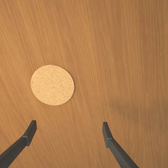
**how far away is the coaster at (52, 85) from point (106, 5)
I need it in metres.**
~0.191 metres

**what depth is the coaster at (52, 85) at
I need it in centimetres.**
~28.1 centimetres

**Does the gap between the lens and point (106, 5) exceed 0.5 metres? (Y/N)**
N

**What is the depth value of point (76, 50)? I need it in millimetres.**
~256 millimetres

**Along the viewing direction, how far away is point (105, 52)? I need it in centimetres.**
~25.8 centimetres

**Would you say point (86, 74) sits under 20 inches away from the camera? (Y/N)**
Y

